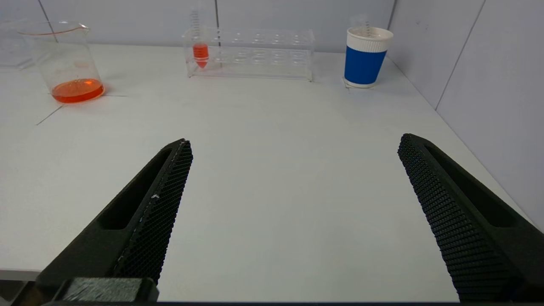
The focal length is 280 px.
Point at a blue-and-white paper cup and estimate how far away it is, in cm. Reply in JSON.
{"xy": [369, 41], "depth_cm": 44.6}
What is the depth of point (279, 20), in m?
0.63
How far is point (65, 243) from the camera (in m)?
0.24
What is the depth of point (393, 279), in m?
0.22
